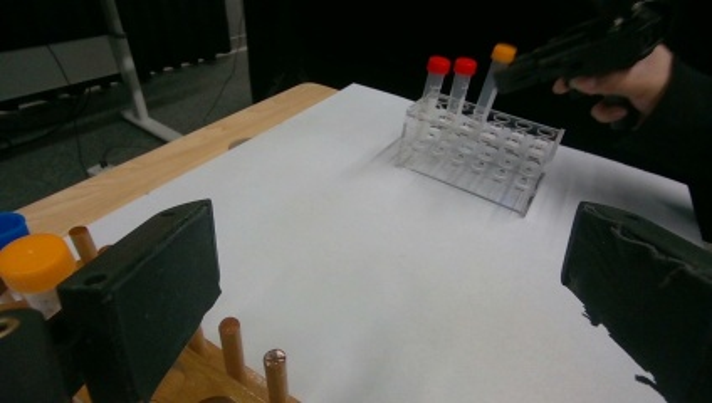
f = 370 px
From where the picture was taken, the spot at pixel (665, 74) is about 13.1 inches away.
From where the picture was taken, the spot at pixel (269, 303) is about 10.8 inches away.
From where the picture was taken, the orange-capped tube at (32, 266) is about 5.1 inches away.
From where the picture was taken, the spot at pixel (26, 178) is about 51.8 inches away.
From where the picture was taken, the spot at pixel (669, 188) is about 17.9 inches away.
